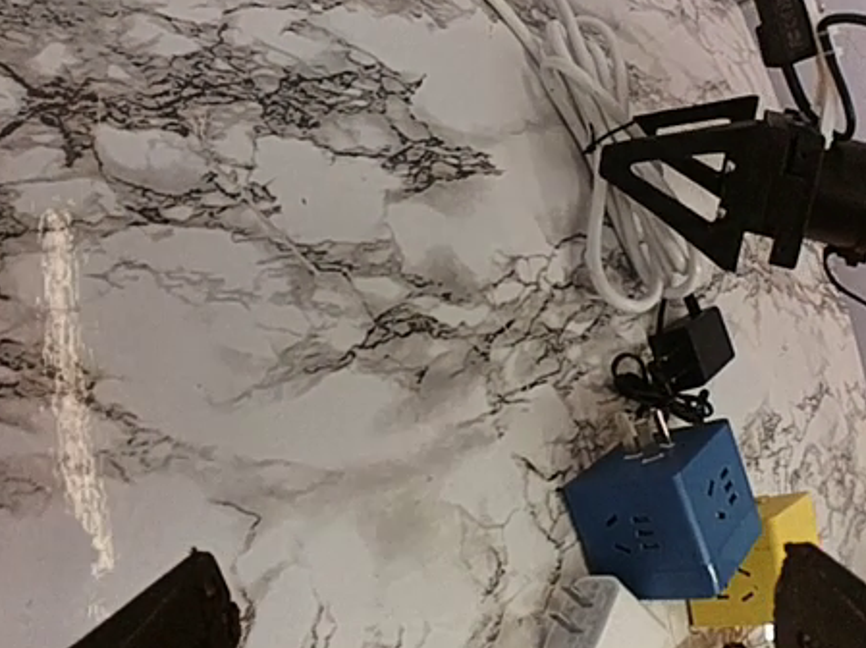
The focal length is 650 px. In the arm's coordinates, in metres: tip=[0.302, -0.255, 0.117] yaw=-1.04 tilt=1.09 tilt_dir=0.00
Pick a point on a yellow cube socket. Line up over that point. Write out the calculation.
Yellow cube socket: at (747, 600)
Spot straight below the gripper: (237, 561)
Offset right in the picture ~ 0.243 m
Offset up in the picture ~ -0.029 m
Picture right, in the arm's axes = (cos(yaw), sin(yaw)) = (cos(-1.04), sin(-1.04)) = (0.506, -0.862)
Picture up, in the arm's axes = (-sin(yaw), cos(yaw)) = (0.862, 0.506)
Move = offset right * picture right + offset up * picture up = 0.243 * (0.506, -0.862) + (-0.029) * (0.862, 0.506) = (0.098, -0.224) m
Target = tip + move = (0.302, -0.255) + (0.098, -0.224) = (0.400, -0.479) m
Length of the move = sqrt(0.098**2 + (-0.224)**2) = 0.244 m
Lined up before the move (within 0.02 m)? 0.244 >= 0.02, so no
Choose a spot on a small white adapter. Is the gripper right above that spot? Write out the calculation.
Small white adapter: at (606, 643)
Spot straight below the gripper: (237, 561)
Offset right in the picture ~ 0.136 m
Offset up in the picture ~ -0.032 m
Picture right, in the arm's axes = (cos(yaw), sin(yaw)) = (cos(-1.04), sin(-1.04)) = (0.506, -0.862)
Picture up, in the arm's axes = (-sin(yaw), cos(yaw)) = (0.862, 0.506)
Move = offset right * picture right + offset up * picture up = 0.136 * (0.506, -0.862) + (-0.032) * (0.862, 0.506) = (0.041, -0.133) m
Target = tip + move = (0.302, -0.255) + (0.041, -0.133) = (0.343, -0.388) m
Length of the move = sqrt(0.041**2 + (-0.133)**2) = 0.139 m
Lined up (within 0.02 m)? 0.139 >= 0.02, so no
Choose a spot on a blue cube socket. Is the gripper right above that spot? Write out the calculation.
Blue cube socket: at (666, 521)
Spot straight below the gripper: (237, 561)
Offset right in the picture ~ 0.151 m
Offset up in the picture ~ 0.014 m
Picture right, in the arm's axes = (cos(yaw), sin(yaw)) = (cos(-1.04), sin(-1.04)) = (0.506, -0.862)
Picture up, in the arm's axes = (-sin(yaw), cos(yaw)) = (0.862, 0.506)
Move = offset right * picture right + offset up * picture up = 0.151 * (0.506, -0.862) + 0.014 * (0.862, 0.506) = (0.088, -0.123) m
Target = tip + move = (0.302, -0.255) + (0.088, -0.123) = (0.390, -0.378) m
Length of the move = sqrt(0.088**2 + (-0.123)**2) = 0.151 m
Lined up (within 0.02 m)? 0.151 >= 0.02, so no
